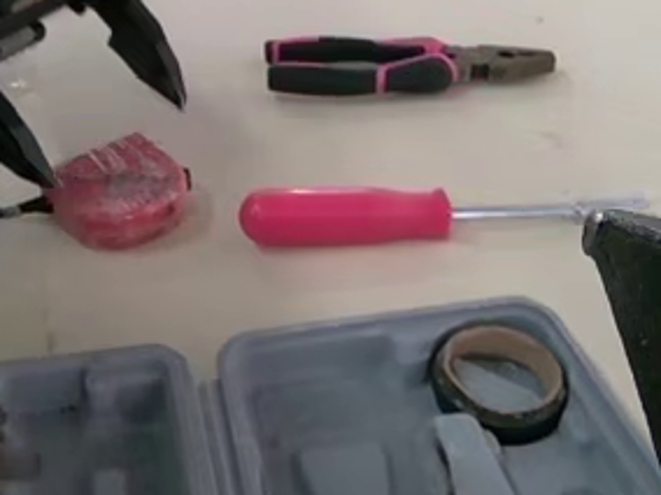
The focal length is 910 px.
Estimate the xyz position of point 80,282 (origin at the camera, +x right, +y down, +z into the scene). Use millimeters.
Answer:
(-98, 14, 348)

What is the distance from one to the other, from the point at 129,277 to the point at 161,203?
3.6 cm

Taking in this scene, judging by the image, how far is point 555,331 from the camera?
1.058ft

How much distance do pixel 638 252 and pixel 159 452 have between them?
206mm

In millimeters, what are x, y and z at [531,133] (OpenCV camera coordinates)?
(95, -56, 456)

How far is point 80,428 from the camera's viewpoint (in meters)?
0.280

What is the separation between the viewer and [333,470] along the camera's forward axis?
0.910 feet

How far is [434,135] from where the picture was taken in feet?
1.470

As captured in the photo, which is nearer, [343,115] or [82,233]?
[82,233]

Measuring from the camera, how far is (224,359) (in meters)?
0.294

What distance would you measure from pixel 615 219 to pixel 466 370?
0.704ft

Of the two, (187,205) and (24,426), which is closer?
(24,426)

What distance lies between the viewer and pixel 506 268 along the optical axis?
372mm

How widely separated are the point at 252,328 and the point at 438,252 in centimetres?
8.7

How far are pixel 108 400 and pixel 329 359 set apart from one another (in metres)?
0.074

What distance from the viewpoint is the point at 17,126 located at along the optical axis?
1.180 ft

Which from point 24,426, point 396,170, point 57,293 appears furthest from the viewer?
point 396,170

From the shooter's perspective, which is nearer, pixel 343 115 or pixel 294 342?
pixel 294 342

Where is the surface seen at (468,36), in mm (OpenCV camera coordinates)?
(79, -123, 540)

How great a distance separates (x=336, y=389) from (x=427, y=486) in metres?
0.045

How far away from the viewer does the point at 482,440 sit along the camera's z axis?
285 millimetres

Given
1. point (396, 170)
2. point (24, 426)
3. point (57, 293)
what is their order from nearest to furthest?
point (24, 426)
point (57, 293)
point (396, 170)

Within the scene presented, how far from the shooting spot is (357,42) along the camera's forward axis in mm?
493
